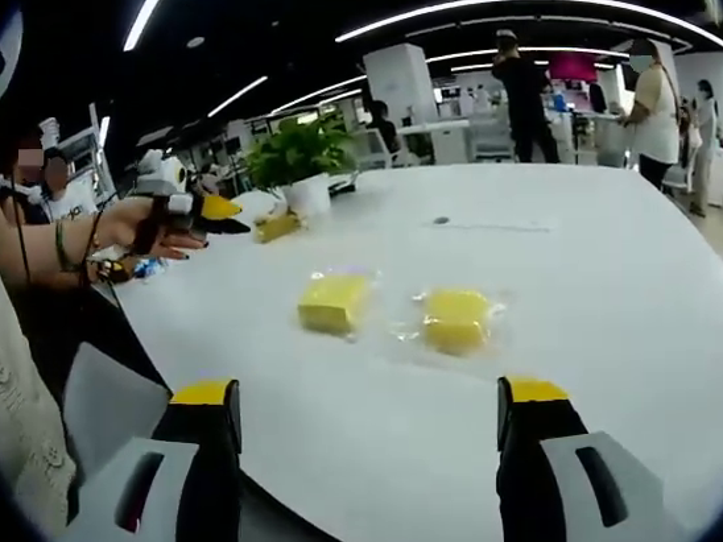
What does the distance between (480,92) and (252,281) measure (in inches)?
229.04

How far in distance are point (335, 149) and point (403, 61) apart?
5.065m

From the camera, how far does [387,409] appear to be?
264 millimetres

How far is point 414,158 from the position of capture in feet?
10.524

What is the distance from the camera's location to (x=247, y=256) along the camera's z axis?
74.4 cm

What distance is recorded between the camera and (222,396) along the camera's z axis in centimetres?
8.5

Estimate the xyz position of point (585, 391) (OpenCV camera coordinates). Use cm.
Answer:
(22.5, 12.6, 19.5)

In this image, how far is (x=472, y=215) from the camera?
607 millimetres

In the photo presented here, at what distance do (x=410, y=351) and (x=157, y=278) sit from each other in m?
0.959

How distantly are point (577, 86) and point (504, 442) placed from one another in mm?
3752

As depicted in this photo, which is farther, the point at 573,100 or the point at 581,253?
the point at 573,100

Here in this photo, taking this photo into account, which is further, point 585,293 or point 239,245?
point 239,245

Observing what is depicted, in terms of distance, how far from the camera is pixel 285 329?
1.399 feet

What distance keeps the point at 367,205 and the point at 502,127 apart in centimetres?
266.2

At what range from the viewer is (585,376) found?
20.8cm

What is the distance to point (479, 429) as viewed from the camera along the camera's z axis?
21.4cm

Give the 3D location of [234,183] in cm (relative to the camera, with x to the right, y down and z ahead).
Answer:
(-243.5, -163.5, 473.2)

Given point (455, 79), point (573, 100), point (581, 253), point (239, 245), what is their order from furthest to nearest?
point (455, 79)
point (573, 100)
point (239, 245)
point (581, 253)

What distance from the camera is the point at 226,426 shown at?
6.9 cm

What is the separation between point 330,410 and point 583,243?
502 mm

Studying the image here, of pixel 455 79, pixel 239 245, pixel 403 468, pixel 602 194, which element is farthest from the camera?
pixel 455 79

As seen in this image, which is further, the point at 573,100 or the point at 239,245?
the point at 573,100

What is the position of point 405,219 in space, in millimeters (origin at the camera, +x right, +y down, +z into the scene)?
(110, -129, 682)
